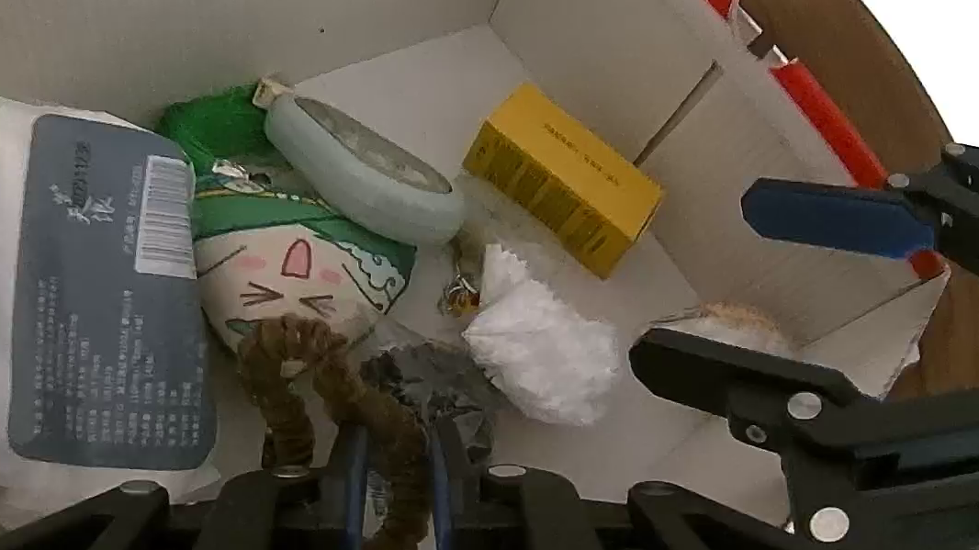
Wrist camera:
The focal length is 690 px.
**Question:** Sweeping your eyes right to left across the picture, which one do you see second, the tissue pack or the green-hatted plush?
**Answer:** the tissue pack

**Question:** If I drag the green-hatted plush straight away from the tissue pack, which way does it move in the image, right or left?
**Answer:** right

